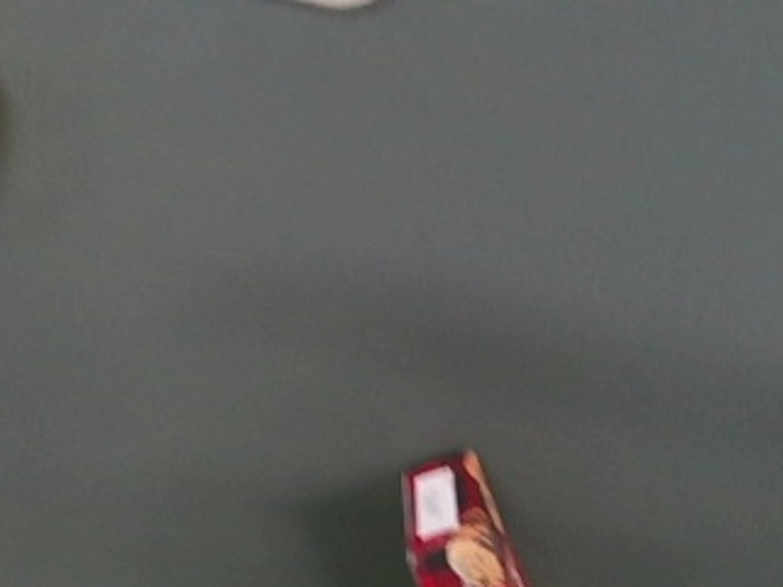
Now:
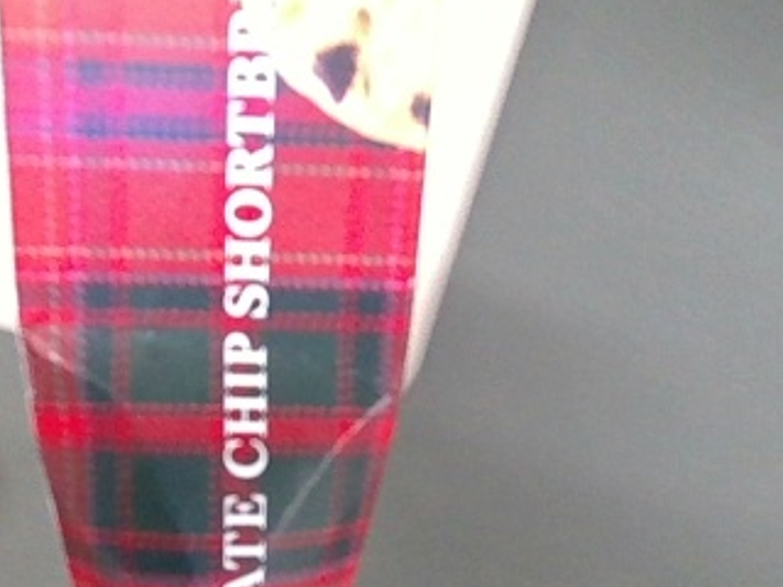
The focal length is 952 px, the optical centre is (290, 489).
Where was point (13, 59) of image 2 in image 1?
moved
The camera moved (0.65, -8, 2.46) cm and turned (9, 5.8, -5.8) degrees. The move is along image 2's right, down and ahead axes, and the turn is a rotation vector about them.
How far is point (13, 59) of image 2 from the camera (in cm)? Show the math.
Same point in image 1: it moved, so can't triangulate
Depth: about 7.4 cm
